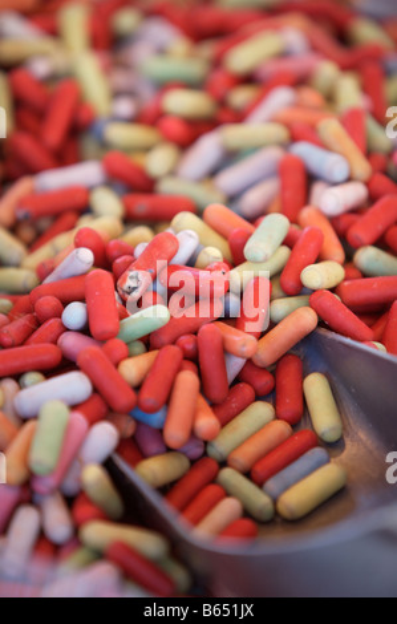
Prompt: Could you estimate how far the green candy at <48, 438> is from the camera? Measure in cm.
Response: 21.7 centimeters

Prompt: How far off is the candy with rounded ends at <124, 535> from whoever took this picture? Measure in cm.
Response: 21.0 centimeters

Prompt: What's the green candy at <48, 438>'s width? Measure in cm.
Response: 0.6 centimeters

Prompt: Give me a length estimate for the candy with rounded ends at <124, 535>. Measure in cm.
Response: 1.8 centimeters

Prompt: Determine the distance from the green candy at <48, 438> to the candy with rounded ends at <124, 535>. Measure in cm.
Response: 2.6 centimeters

